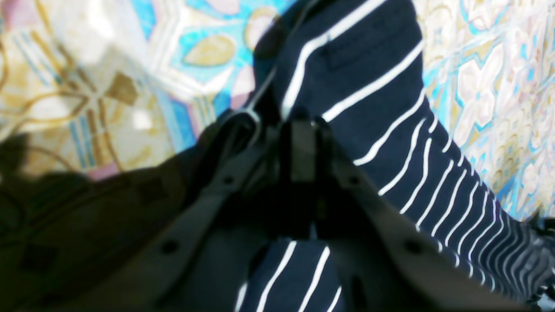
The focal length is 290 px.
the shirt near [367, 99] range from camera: 117 millimetres
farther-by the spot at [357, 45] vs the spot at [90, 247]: 24 millimetres
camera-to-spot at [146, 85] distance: 77 millimetres
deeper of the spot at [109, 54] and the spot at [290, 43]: the spot at [290, 43]
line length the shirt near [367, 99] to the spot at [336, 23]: 34 millimetres
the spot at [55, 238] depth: 75 millimetres
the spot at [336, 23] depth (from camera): 97 millimetres
